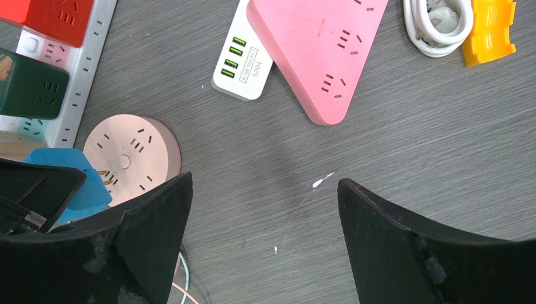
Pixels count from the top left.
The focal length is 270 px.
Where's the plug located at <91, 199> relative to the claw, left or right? Left.
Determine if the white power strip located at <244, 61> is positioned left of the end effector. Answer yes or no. Yes.
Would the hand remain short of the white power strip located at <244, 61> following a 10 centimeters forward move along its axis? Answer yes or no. Yes.
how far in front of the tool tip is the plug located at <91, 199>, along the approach 38 millimeters.
